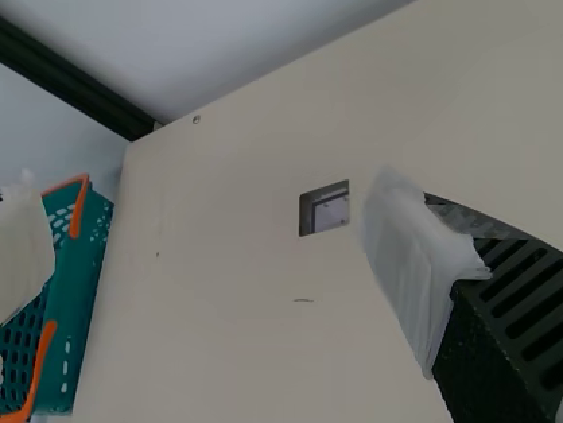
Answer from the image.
**Question:** From the camera's viewpoint, is the surface at x=144, y=49 closer in than the surface at x=450, y=119?
a) No b) Yes
**Answer:** a

**Question:** Estimate the camera's range to the surface at x=156, y=249.
a) 1010 mm b) 347 mm c) 708 mm d) 496 mm
**Answer:** c

**Question:** Not the pixel distance, the real one: how far is the surface at x=450, y=119 from the surface at x=156, y=249?
a) 409 mm b) 227 mm c) 126 mm d) 736 mm
**Answer:** a

